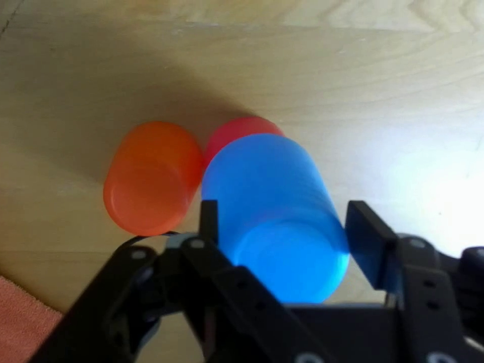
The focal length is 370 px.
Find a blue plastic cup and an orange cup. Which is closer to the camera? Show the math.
Blue plastic cup: at (283, 238), depth ≈ 15.1 cm
Orange cup: at (155, 173), depth ≈ 23.1 cm
Comparison: 15.1 < 23.1
Closer to the camera: blue plastic cup
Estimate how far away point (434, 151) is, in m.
0.322
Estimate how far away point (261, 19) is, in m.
0.285
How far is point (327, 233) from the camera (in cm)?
15.1
